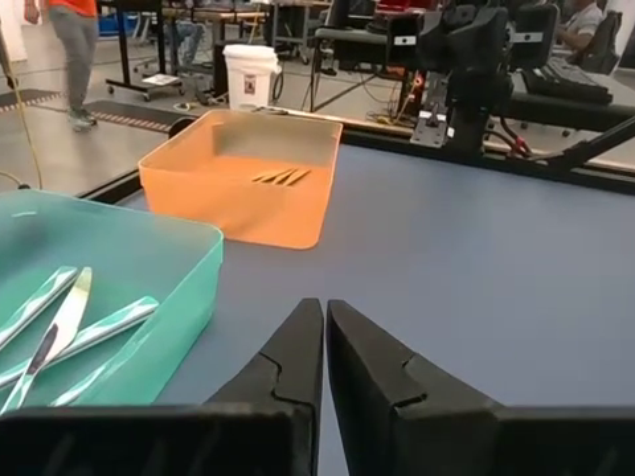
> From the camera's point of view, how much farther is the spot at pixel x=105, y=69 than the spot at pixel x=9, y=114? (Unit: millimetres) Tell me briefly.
The gap is 1450 millimetres.
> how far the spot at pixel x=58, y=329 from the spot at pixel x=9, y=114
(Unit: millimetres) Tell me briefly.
Around 3999 millimetres.
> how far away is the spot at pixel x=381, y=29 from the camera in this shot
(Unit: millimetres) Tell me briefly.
Somewhere near 1074 millimetres.
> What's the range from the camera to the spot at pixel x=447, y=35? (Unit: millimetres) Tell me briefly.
Looks like 474 millimetres.
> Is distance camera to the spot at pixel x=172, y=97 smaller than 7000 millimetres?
Yep
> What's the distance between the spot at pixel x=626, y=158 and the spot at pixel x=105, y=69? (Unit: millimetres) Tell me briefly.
Roughly 5319 millimetres.
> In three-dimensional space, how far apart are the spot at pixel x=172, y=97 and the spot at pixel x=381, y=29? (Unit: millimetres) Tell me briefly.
3730 millimetres
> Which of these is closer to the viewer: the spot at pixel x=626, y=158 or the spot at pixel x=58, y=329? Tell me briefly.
That's the spot at pixel x=58, y=329.
